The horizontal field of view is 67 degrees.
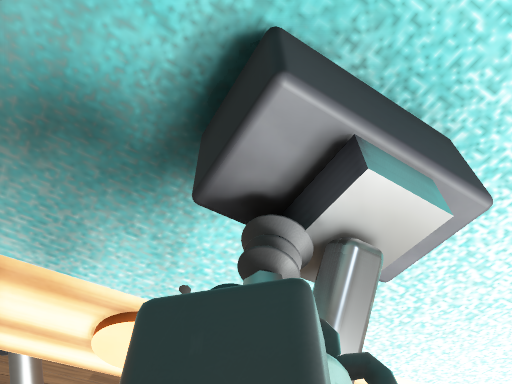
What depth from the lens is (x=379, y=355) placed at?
1.004ft

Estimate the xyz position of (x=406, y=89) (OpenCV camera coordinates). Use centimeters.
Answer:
(6.2, -4.2, 15.7)

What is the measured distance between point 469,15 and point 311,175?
3.24 inches

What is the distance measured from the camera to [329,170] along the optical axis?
0.13 metres

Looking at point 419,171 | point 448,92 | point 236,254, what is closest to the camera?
point 419,171

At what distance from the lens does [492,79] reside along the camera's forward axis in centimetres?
15.5

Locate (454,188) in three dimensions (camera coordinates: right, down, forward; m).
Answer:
(0.071, -0.001, 0.137)

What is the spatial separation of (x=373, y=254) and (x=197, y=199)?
0.207 ft

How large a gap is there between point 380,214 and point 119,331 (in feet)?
0.74

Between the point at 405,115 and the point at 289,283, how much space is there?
116mm

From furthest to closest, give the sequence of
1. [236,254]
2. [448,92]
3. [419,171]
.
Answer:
[236,254], [448,92], [419,171]

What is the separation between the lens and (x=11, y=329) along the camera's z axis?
0.939 ft

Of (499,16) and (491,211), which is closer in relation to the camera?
(499,16)

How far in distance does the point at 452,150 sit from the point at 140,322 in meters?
0.14

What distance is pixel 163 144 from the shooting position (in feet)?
0.57

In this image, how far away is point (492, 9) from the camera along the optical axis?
0.451 feet

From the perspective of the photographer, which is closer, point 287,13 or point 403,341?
point 287,13

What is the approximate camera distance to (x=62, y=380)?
79.58 inches

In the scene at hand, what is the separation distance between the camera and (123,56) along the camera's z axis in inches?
5.76

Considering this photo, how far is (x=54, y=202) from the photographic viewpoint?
0.19m

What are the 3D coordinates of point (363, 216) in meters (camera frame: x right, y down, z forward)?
(0.034, 0.008, 0.120)

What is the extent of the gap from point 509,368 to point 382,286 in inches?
7.06
